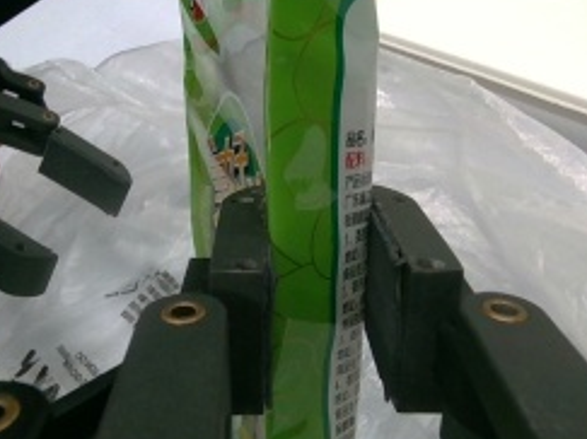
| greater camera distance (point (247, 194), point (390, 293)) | point (247, 194) |
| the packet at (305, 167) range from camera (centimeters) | 8.2 |
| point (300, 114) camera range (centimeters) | 7.9 |
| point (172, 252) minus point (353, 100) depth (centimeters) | 18.3 |
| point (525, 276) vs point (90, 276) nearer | point (525, 276) |
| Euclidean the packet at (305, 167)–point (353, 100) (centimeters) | 1.3 |
